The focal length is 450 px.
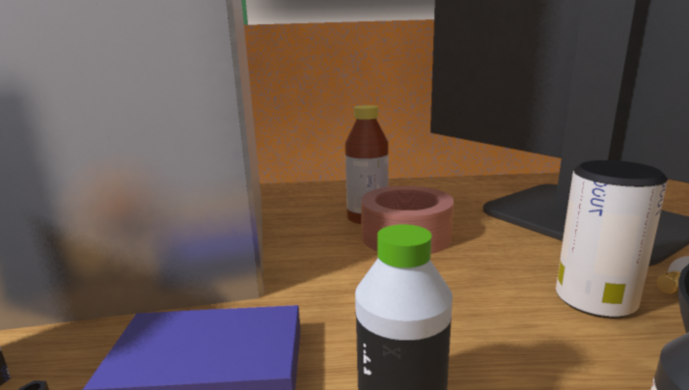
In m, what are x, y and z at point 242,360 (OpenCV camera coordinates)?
(-0.069, 0.112, 0.299)

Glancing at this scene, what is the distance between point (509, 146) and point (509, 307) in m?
0.32

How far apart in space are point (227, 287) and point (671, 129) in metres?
0.48

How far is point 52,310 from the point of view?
388 mm

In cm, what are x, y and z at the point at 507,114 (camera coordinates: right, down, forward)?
(23.1, -11.4, 63.7)

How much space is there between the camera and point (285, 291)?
1.415 feet

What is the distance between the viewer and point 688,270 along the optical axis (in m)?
0.30

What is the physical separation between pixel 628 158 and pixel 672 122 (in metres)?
0.06

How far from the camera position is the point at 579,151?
0.53 metres

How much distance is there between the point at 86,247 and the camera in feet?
1.24

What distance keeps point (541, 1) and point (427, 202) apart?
289 mm

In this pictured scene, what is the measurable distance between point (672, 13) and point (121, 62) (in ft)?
1.70

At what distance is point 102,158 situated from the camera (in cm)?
35.7

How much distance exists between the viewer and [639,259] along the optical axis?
1.150 ft

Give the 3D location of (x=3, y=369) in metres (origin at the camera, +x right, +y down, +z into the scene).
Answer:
(-0.245, 0.125, 0.320)

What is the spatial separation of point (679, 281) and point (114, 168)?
16.40 inches

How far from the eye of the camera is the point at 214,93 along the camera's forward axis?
35.7 cm

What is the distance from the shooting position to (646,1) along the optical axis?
468 millimetres
